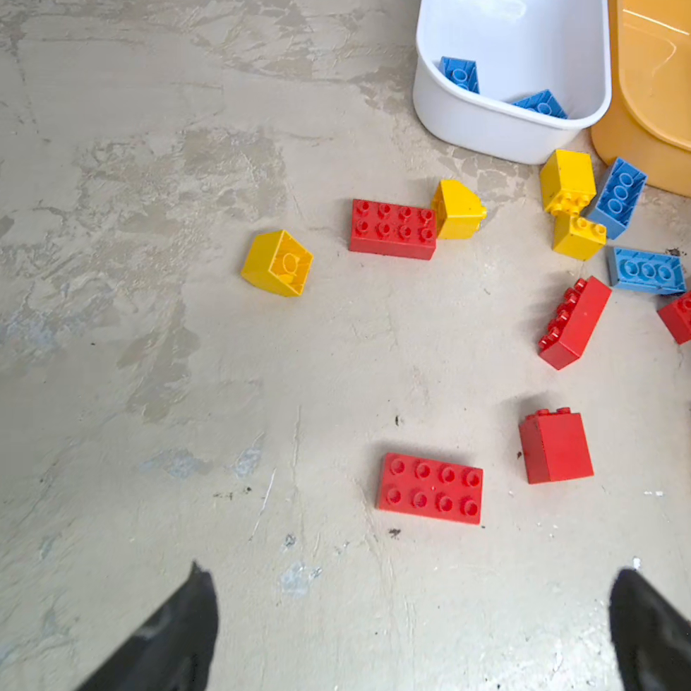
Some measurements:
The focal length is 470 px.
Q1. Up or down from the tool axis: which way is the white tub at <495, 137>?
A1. Up.

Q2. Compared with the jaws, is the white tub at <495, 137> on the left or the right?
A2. Right.

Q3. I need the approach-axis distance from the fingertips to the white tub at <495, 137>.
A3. 34.6cm.

